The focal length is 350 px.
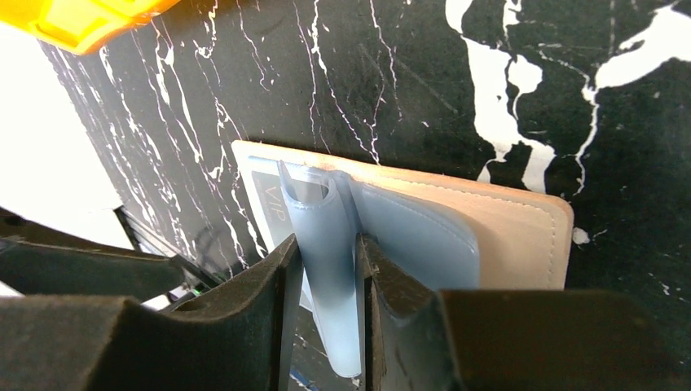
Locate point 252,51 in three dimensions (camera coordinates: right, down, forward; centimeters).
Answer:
(-4.0, -6.3, 14.9)

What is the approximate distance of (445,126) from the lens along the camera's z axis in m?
0.103

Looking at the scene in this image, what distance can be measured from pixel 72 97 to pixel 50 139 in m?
0.090

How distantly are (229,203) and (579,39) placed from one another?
8.50 inches

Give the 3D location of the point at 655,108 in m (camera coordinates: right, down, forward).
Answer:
(0.061, -0.018, 0.069)

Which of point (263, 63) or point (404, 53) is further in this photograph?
point (263, 63)

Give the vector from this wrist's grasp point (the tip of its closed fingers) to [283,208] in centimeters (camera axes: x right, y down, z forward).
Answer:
(-2.5, -1.3, 3.4)

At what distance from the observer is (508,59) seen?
8.3cm

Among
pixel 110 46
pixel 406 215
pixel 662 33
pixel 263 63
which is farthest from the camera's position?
pixel 110 46

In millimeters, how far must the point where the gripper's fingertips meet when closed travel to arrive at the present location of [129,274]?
102

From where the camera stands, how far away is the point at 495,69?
0.086 metres

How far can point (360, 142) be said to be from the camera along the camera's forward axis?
0.424ft

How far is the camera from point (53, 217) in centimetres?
51.2

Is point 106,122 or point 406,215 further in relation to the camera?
point 106,122

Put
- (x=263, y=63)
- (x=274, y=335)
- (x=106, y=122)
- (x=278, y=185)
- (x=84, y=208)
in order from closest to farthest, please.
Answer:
(x=274, y=335)
(x=263, y=63)
(x=278, y=185)
(x=106, y=122)
(x=84, y=208)

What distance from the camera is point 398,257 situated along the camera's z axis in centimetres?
13.6

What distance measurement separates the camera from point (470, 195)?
0.105m

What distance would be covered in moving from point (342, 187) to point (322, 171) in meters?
0.013

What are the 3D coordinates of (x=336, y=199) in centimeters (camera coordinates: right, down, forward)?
(-0.4, 0.0, 13.2)

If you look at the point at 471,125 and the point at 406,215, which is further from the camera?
the point at 406,215

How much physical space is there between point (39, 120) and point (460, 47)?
595mm

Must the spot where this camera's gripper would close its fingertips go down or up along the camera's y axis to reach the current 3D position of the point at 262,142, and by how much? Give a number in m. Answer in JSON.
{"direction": "up", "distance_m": 0.046}

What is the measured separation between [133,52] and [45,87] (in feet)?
1.158

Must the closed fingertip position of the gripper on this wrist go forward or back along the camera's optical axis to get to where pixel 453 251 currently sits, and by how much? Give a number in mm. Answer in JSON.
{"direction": "back", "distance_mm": 35}

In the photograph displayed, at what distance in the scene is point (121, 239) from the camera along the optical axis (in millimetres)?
597

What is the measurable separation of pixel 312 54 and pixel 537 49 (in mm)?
75

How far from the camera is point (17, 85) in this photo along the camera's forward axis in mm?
453
